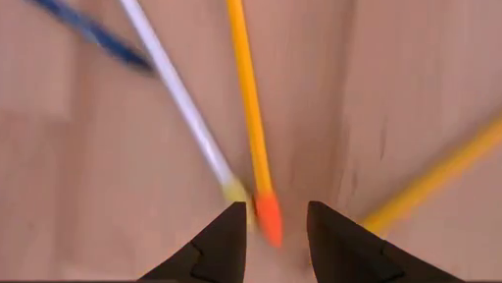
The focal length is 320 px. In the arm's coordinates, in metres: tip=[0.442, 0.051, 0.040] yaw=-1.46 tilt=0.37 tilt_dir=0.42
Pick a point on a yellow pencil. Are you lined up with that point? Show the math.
Yellow pencil: at (268, 207)
Going straight down, the gripper lands at: (284, 196)
Gap right in the picture ~ -0.008 m
Gap up in the picture ~ -0.004 m
Picture right, in the arm's axes = (cos(yaw), sin(yaw)) = (cos(-1.46), sin(-1.46)) = (0.111, -0.994)
Picture up, in the arm's axes = (-sin(yaw), cos(yaw)) = (0.994, 0.111)
Move = gap right * picture right + gap up * picture up = -0.008 * (0.111, -0.994) + (-0.004) * (0.994, 0.111) = (-0.005, 0.008) m
Goal = tip + move = (0.442, 0.051) + (-0.005, 0.008) = (0.437, 0.059) m
Length of the move = sqrt((-0.005)**2 + 0.008**2) = 0.009 m
Lined up (within 0.02 m)? 0.009 < 0.02, so yes
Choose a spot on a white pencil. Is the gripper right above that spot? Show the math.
White pencil: at (232, 188)
Going straight down, the gripper lands at: (284, 196)
Gap right in the picture ~ -0.024 m
Gap up in the picture ~ 0.005 m
Picture right, in the arm's axes = (cos(yaw), sin(yaw)) = (cos(-1.46), sin(-1.46)) = (0.111, -0.994)
Picture up, in the arm's axes = (-sin(yaw), cos(yaw)) = (0.994, 0.111)
Move = gap right * picture right + gap up * picture up = -0.024 * (0.111, -0.994) + 0.005 * (0.994, 0.111) = (0.002, 0.024) m
Goal = tip + move = (0.442, 0.051) + (0.002, 0.024) = (0.444, 0.075) m
Length of the move = sqrt(0.002**2 + 0.024**2) = 0.024 m
Lined up (within 0.02 m)? 0.024 >= 0.02, so no
